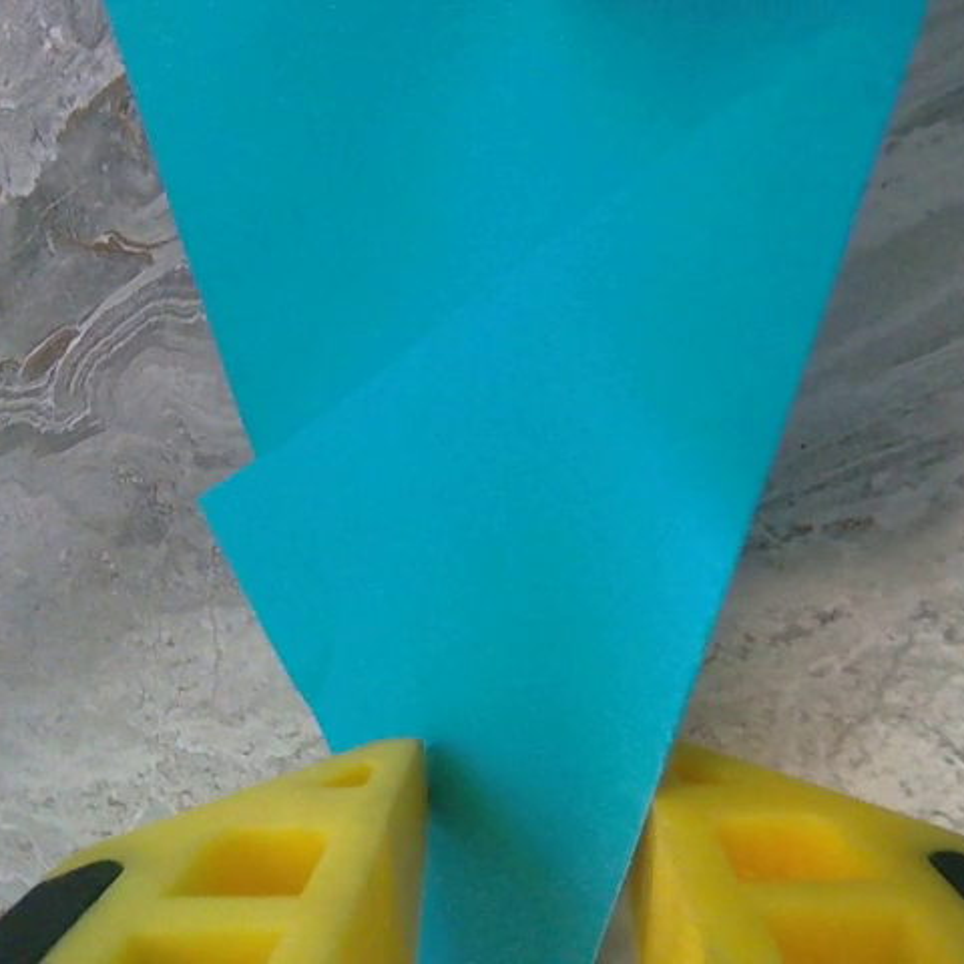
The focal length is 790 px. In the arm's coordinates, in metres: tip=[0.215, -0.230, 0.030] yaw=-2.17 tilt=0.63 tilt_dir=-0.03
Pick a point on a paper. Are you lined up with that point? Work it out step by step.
Paper: pixel (517, 246)
Spot straight below the gripper: (517, 779)
Error right in the picture ≈ 0.000 m
Error up in the picture ≈ 0.065 m
Picture right, in the arm's axes = (cos(yaw), sin(yaw)) = (cos(-2.17), sin(-2.17)) = (-0.564, -0.826)
Picture up, in the arm's axes = (-sin(yaw), cos(yaw)) = (0.826, -0.564)
Move = error right × picture right + error up × picture up = 0.000 × (-0.564, -0.826) + 0.065 × (0.826, -0.564) = (0.054, -0.037) m
Target = tip + move = (0.215, -0.230) + (0.054, -0.037) = (0.269, -0.267) m
Length of the move = √(0.054² + (-0.037)²) = 0.065 m
Lined up (within 0.02 m)? 0.065 ≥ 0.02, so no
